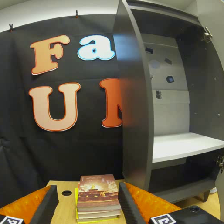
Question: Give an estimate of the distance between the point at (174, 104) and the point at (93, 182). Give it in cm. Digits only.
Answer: 61.1

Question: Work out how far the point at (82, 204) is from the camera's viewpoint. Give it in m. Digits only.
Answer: 0.406

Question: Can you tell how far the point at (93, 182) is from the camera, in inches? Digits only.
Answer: 23.0

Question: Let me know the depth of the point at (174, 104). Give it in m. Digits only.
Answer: 0.698

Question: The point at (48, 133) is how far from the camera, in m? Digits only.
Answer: 0.795

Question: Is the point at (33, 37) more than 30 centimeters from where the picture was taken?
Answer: yes

